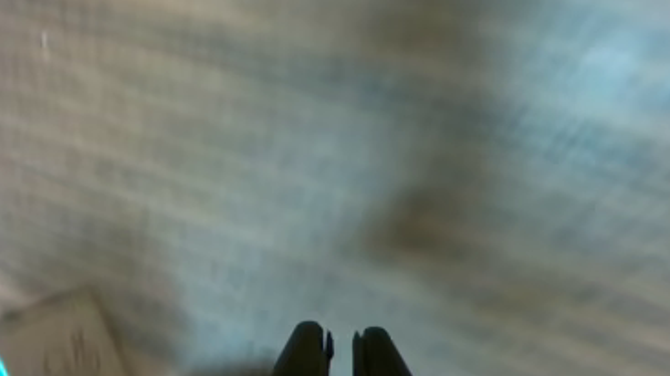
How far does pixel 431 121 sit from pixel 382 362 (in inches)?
2.12

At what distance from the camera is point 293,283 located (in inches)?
5.06

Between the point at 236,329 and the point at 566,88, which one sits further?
the point at 236,329

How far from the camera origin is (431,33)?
4.53 inches

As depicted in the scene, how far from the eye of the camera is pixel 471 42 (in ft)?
0.374

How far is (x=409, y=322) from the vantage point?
0.125 metres

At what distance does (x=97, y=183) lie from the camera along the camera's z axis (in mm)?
133

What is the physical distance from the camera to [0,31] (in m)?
0.132

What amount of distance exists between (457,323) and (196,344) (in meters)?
0.057

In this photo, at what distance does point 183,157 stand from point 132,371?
5.1 centimetres

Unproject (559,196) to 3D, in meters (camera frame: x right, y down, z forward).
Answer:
(0.044, 0.002, 0.116)

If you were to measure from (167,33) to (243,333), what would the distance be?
0.218ft

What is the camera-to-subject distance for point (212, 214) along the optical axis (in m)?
0.129

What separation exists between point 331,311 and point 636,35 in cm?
8.2

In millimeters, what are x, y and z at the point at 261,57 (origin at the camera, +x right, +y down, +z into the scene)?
(-15, -27, 122)

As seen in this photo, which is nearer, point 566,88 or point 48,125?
point 566,88

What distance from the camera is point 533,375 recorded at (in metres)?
0.122

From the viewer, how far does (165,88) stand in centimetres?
12.7

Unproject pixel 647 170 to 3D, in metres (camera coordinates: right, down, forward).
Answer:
(0.060, -0.003, 0.112)

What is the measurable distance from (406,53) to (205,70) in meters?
0.042
